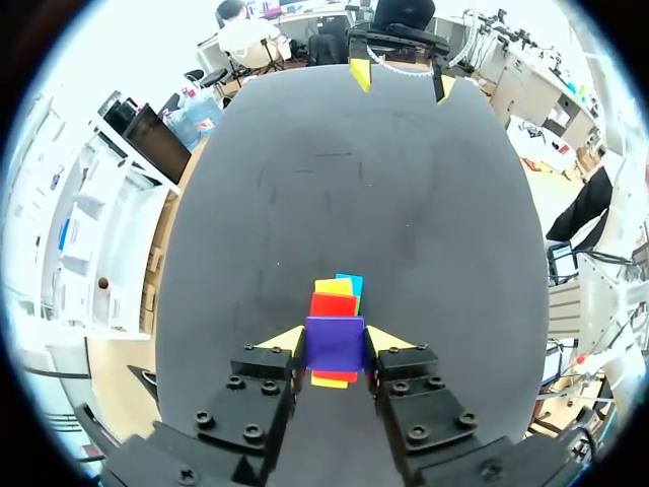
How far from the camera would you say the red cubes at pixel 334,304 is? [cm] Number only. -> 14.8
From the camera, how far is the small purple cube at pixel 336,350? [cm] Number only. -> 9.8
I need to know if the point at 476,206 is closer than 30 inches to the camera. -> Yes
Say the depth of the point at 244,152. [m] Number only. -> 0.352
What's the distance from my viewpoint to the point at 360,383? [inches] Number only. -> 8.8
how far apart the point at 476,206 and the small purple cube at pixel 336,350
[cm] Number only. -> 30.3
